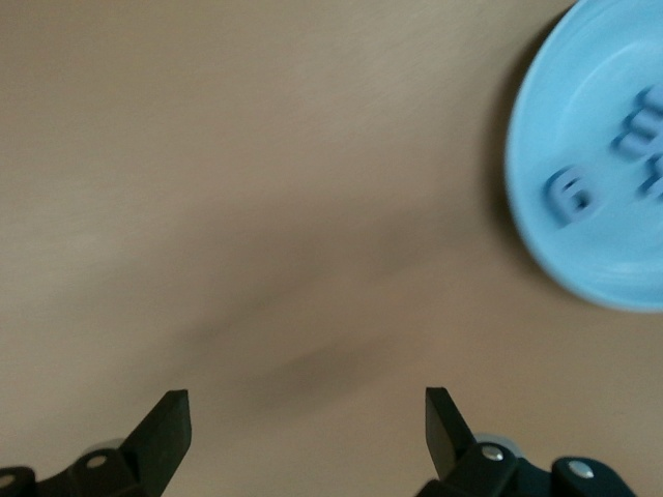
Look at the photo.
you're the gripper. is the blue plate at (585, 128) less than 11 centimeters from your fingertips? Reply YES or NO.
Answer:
NO
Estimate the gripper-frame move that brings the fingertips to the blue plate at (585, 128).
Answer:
right: 16.2 centimeters, then up: 12.3 centimeters, then forward: 8.6 centimeters
